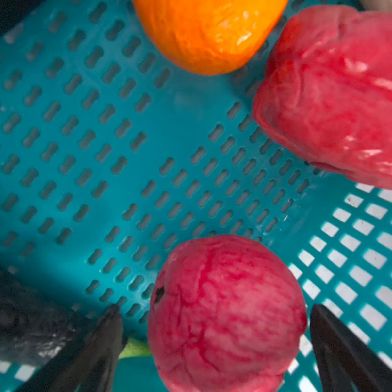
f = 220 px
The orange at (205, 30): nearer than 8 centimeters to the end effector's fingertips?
No.

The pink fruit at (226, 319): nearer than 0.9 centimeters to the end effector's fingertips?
No.

